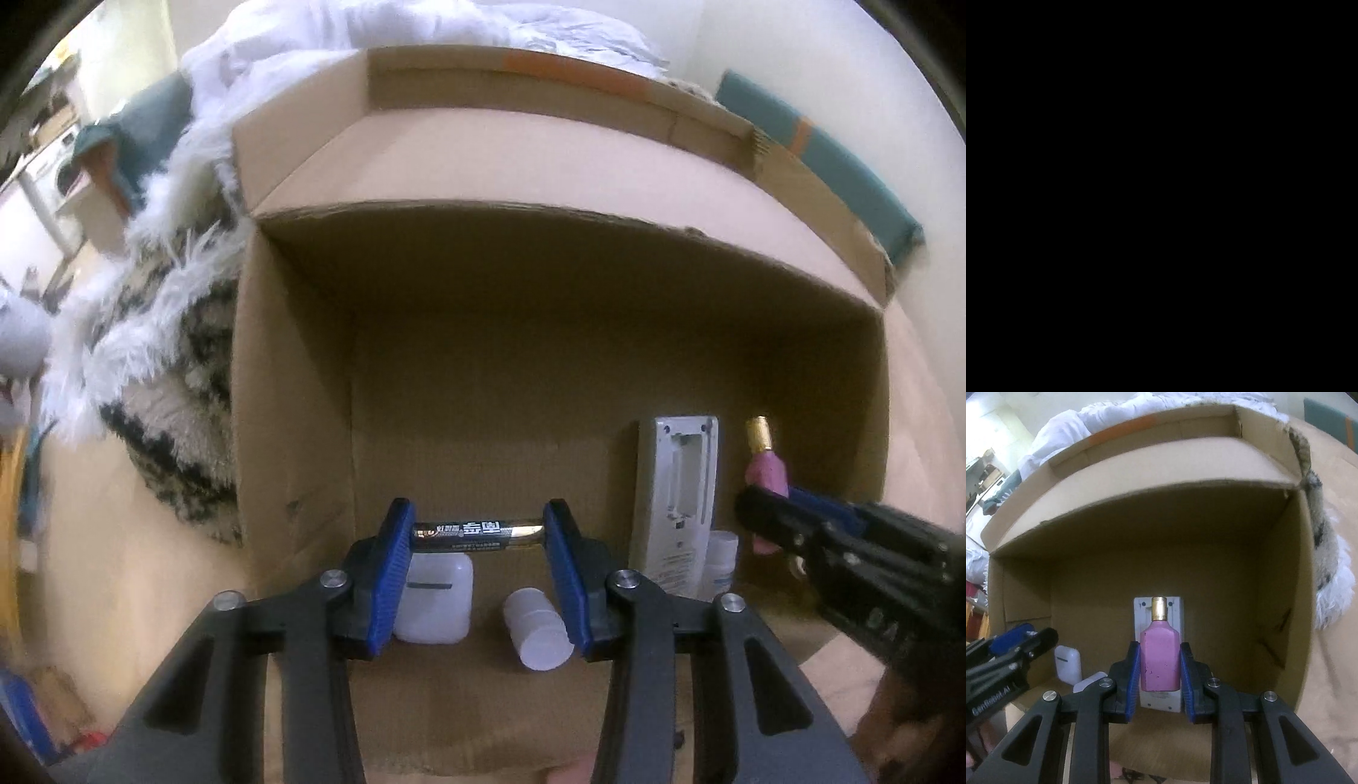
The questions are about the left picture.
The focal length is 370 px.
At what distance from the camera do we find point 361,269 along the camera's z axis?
0.117 metres

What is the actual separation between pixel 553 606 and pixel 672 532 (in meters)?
0.076

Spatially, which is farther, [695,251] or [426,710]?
[426,710]

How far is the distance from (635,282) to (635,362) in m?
0.073

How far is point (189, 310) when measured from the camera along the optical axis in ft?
0.429

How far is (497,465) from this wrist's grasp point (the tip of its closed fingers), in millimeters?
57

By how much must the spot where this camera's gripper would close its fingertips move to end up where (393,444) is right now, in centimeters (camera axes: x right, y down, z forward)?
(-4.2, -1.7, 5.2)

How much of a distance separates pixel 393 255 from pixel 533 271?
49 millimetres

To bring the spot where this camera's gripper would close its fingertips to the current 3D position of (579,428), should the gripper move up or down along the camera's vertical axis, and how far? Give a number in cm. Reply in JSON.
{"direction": "up", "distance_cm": 2.5}

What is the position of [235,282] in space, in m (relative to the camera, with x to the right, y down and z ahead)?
(-0.109, -0.057, 0.134)

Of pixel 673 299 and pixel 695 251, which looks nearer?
pixel 695 251

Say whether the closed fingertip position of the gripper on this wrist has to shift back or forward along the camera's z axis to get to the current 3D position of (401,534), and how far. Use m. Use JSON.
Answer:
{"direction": "back", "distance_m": 0.031}

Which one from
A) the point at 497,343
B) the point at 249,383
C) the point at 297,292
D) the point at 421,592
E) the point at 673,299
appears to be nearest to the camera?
the point at 249,383

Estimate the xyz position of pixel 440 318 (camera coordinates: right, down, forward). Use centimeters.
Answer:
(-1.9, -4.6, 18.3)

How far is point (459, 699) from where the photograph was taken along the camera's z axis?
0.416 ft

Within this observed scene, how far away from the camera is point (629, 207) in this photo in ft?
0.293

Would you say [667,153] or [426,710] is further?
[667,153]

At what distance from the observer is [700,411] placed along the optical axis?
19.5cm

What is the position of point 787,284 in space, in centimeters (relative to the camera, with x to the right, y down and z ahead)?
(12.0, -4.9, 10.1)

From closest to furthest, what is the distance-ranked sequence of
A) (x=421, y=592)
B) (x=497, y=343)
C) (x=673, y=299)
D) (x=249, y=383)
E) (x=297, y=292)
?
(x=249, y=383), (x=297, y=292), (x=673, y=299), (x=421, y=592), (x=497, y=343)

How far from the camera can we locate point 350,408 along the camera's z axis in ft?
0.593

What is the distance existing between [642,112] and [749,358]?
0.185m

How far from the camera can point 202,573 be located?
0.172 m

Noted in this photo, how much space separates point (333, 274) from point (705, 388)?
0.206 metres

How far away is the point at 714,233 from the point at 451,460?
0.500 ft

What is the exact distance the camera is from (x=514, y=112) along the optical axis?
17.0 cm

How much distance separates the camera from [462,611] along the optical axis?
167 millimetres
